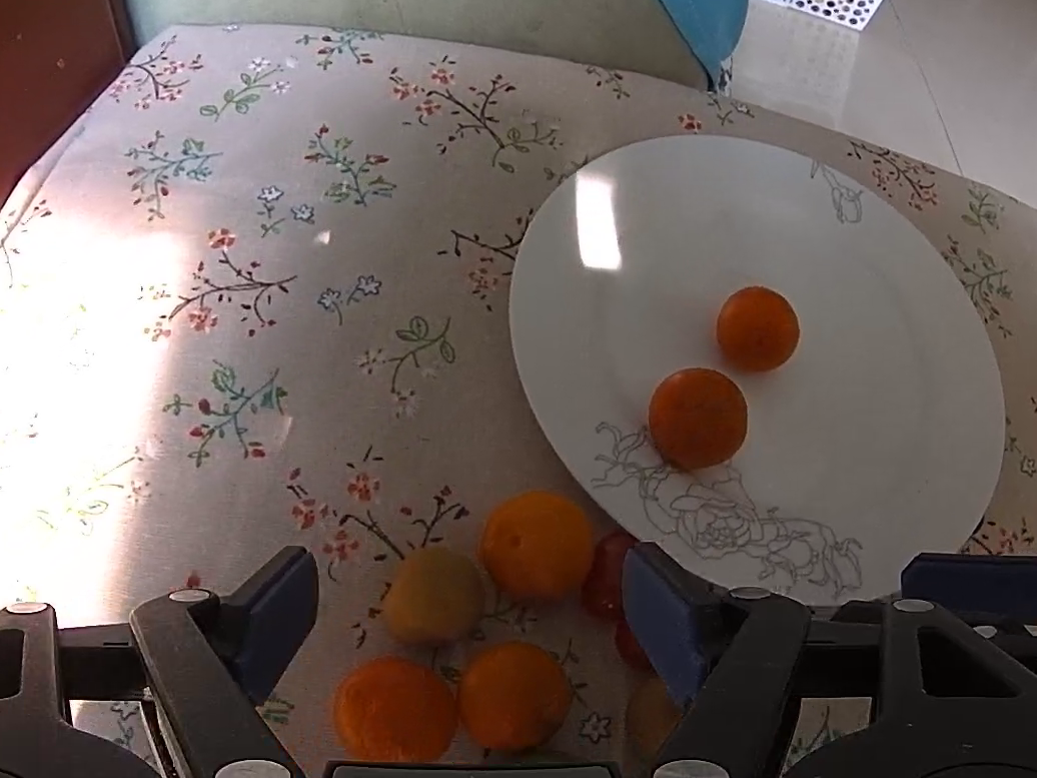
the yellowish fruit located at (434, 598) how wide

~2.6 cm.

Estimate, in the real 3D scene, the distance from the white plate located at (873, 310) to the yellowish fruit located at (434, 598).

~21.4 cm.

whats closer to the camera the white plate located at (873, 310) or the yellowish fruit located at (434, 598)

The yellowish fruit.

